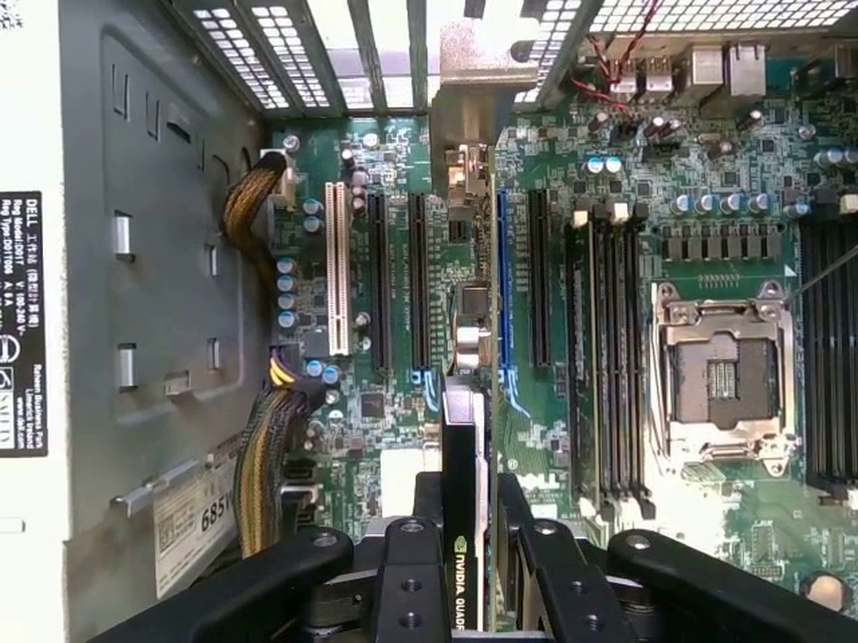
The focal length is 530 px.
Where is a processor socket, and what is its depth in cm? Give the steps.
Location: (721, 387)
Opposite edges: (721, 301), (723, 460)
Size in pixels = √((723 - 721)² + (460 - 301)²) = 159 px
Physical size ≈ 8.2 cm
Distance = focal length · physical size / size in pixels = 530 · 8.2 / 159 = 27.3 cm
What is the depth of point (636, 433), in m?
0.271
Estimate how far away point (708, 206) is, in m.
0.265
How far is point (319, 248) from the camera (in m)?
0.269
